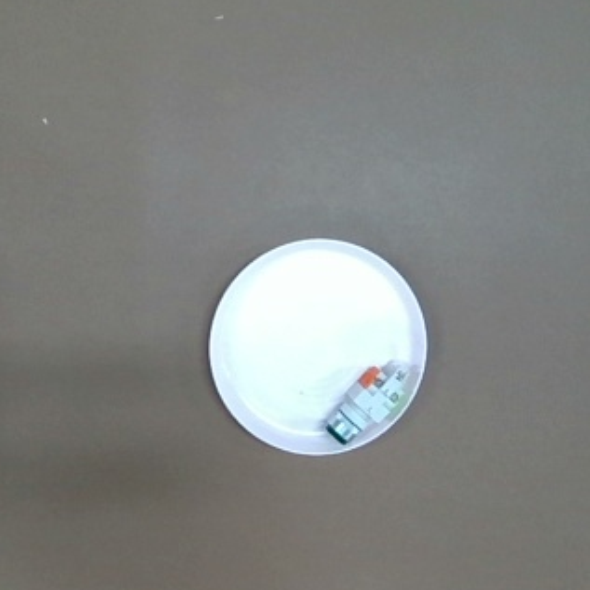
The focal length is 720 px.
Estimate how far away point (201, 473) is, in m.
0.64
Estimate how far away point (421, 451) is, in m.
0.64
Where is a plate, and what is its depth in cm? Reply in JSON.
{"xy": [319, 313], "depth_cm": 62.0}
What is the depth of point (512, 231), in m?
0.62
